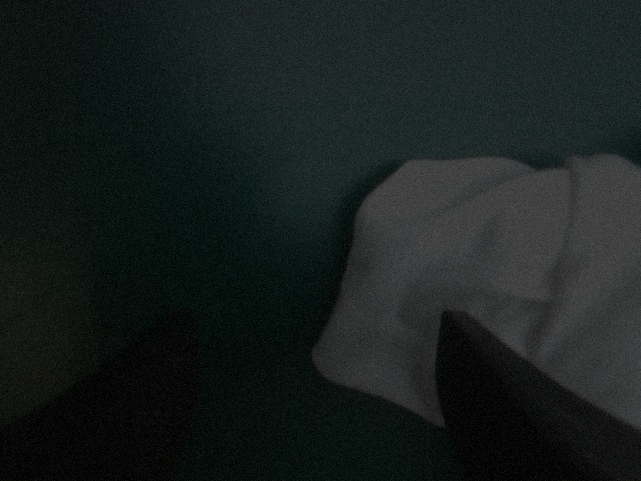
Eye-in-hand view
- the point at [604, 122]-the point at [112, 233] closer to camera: point at [112, 233]
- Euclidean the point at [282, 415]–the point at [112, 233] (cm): 8
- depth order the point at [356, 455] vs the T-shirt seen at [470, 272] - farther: point at [356, 455]
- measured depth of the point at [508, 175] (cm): 15
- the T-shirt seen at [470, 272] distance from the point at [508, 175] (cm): 3
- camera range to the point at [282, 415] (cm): 16
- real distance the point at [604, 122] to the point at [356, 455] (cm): 14
